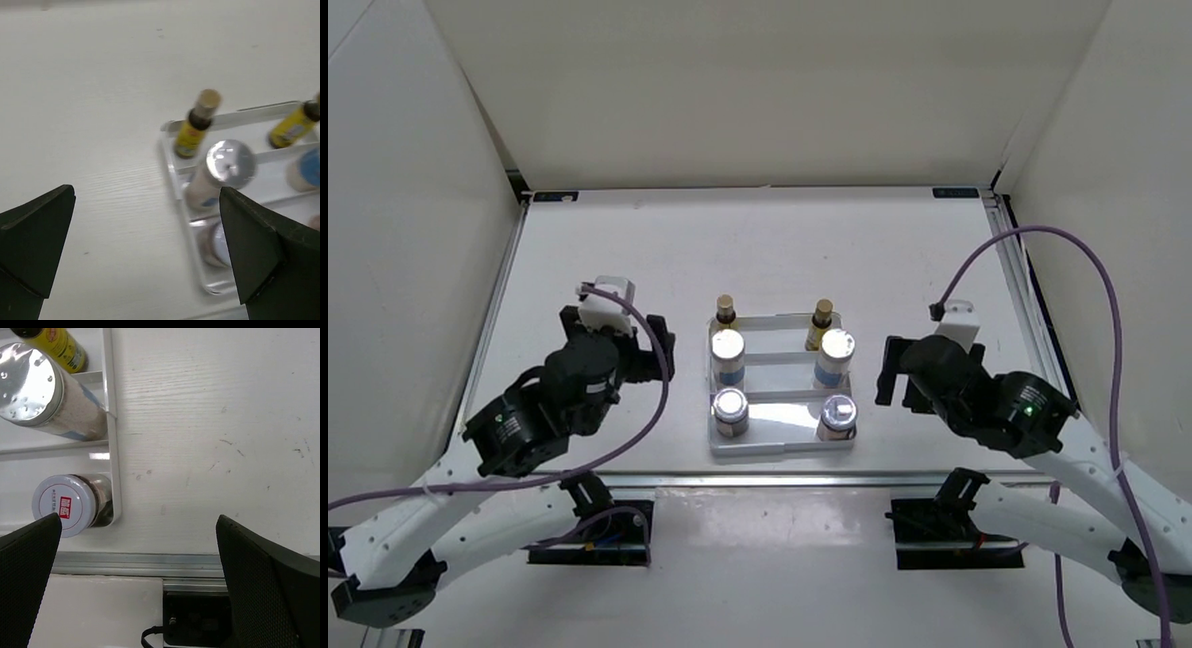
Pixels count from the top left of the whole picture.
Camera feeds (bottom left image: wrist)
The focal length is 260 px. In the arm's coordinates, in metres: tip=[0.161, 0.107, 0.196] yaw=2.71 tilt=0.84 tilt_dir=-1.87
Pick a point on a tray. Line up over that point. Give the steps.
Tray: pixel (110, 408)
Where the gripper would land: (165, 496)
Gap right in the image ≈ -0.061 m
Gap up in the image ≈ 0.104 m
Image right, in the arm's axes = (cos(yaw), sin(yaw)) = (cos(2.71), sin(2.71)) = (-0.908, 0.418)
Image up, in the arm's axes = (-sin(yaw), cos(yaw)) = (-0.418, -0.908)
Move = gap right · image right + gap up · image up = -0.061 · (-0.908, 0.418) + 0.104 · (-0.418, -0.908) = (0.012, -0.120) m
New position = tip + move = (0.161, 0.107) + (0.012, -0.120) = (0.173, -0.013) m
Length of the move = √(0.012² + (-0.120)²) = 0.121 m
Already lined up (within 0.02 m)? 0.121 ≥ 0.02, so no
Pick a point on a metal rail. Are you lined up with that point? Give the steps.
Metal rail: pixel (135, 563)
Where the gripper would land: (165, 496)
Gap right in the image ≈ -0.040 m
Gap up in the image ≈ -0.091 m
Image right, in the arm's axes = (cos(yaw), sin(yaw)) = (cos(2.71), sin(2.71)) = (-0.908, 0.418)
Image up, in the arm's axes = (-sin(yaw), cos(yaw)) = (-0.418, -0.908)
Move = gap right · image right + gap up · image up = -0.040 · (-0.908, 0.418) + (-0.091) · (-0.418, -0.908) = (0.074, 0.066) m
New position = tip + move = (0.161, 0.107) + (0.074, 0.066) = (0.235, 0.173) m
Length of the move = √(0.074² + 0.066²) = 0.099 m
Lined up (within 0.02 m)? 0.099 ≥ 0.02, so no
